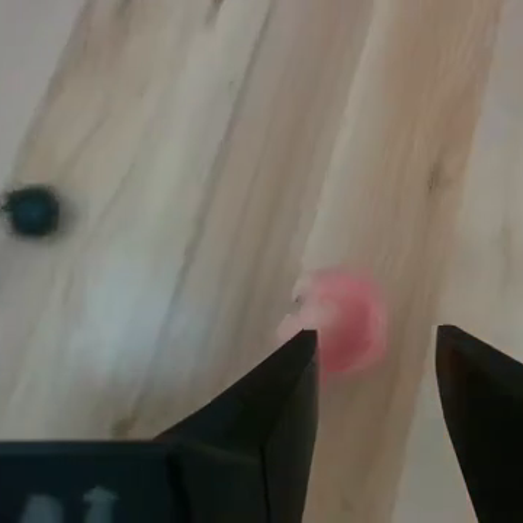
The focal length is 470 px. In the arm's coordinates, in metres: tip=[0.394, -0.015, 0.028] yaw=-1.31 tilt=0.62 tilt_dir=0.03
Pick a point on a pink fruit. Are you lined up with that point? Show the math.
Pink fruit: at (343, 323)
Where the gripper would land if it went straight down: (348, 356)
Error right in the picture ~ -0.002 m
Error up in the picture ~ 0.010 m
Picture right, in the arm's axes = (cos(yaw), sin(yaw)) = (cos(-1.31), sin(-1.31)) = (0.258, -0.966)
Picture up, in the arm's axes = (-sin(yaw), cos(yaw)) = (0.966, 0.258)
Move = error right * picture right + error up * picture up = -0.002 * (0.258, -0.966) + 0.010 * (0.966, 0.258) = (0.009, 0.005) m
Goal = tip + move = (0.394, -0.015) + (0.009, 0.005) = (0.403, -0.010) m
Distance to move = sqrt(0.009**2 + 0.005**2) = 0.010 m
Lined up (within 0.02 m)? 0.010 < 0.02, so yes
